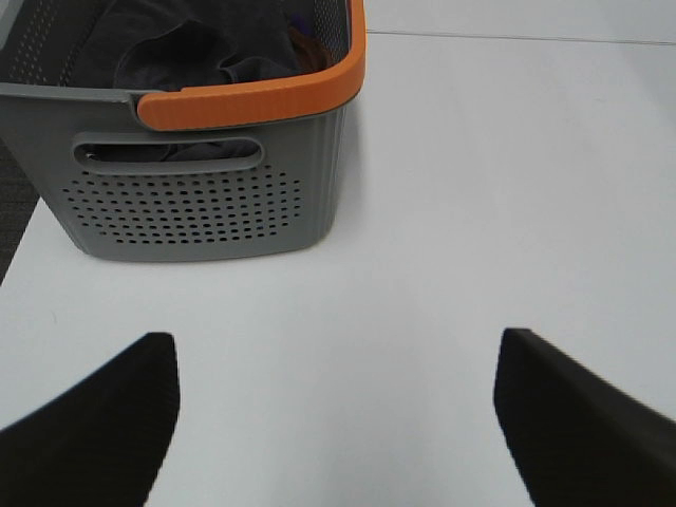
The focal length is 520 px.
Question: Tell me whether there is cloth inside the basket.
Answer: Yes, there is dark cloth inside the basket.

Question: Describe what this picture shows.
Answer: A grey plastic basket with an orange rim section, holding dark fabric, sits on a white surface, with two dark gripper fingers at the bottom of the view.

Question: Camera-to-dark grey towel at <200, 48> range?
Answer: 50.2cm

